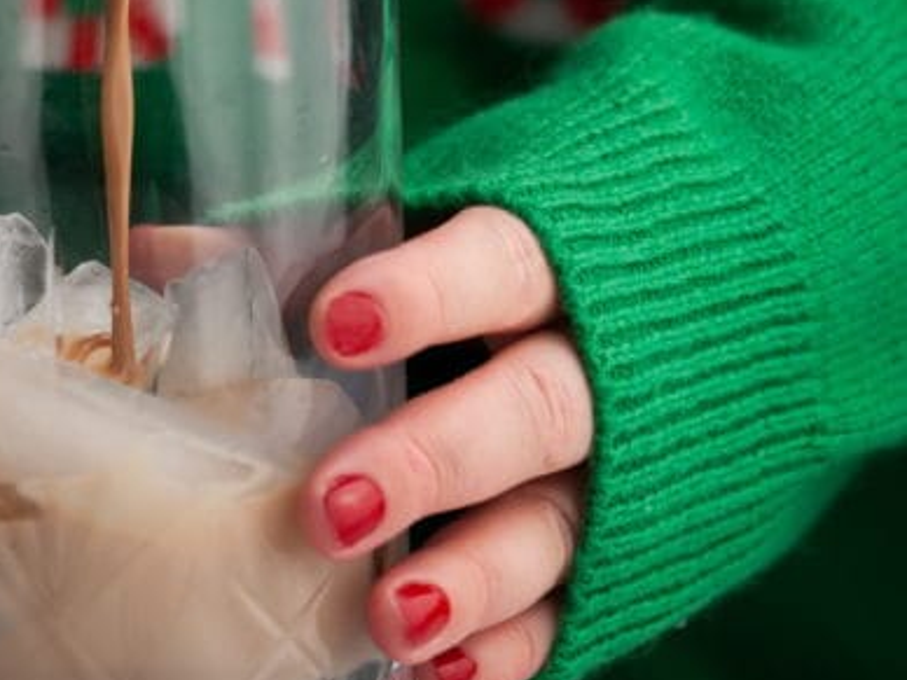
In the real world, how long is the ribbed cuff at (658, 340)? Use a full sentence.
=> The overall length of the ribbed cuff at (658, 340) works out to 3.7 inches.
